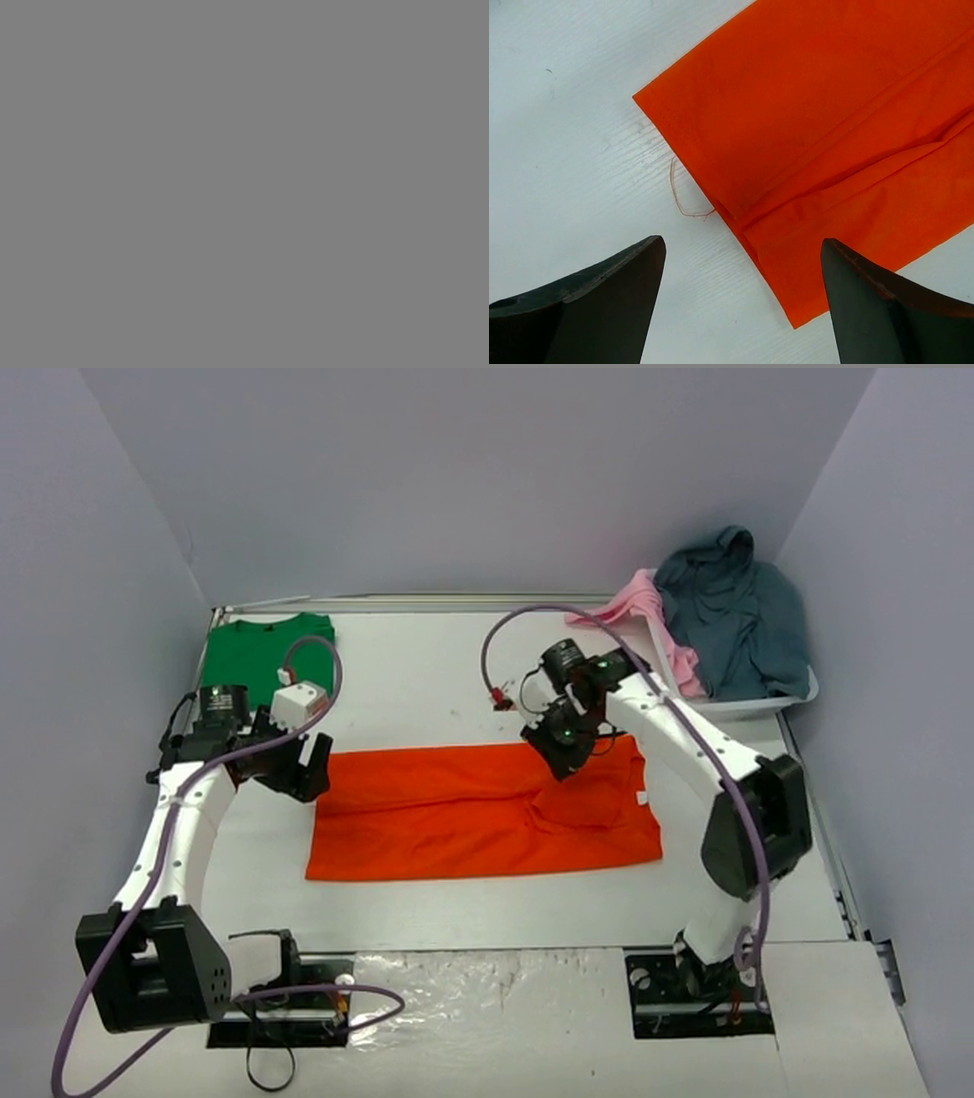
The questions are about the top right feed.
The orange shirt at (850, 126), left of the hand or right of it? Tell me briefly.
Relative to my fingers, the orange shirt at (850, 126) is on my right.
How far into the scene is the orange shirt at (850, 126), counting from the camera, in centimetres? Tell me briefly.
The distance from the camera to the orange shirt at (850, 126) is 25.8 centimeters.
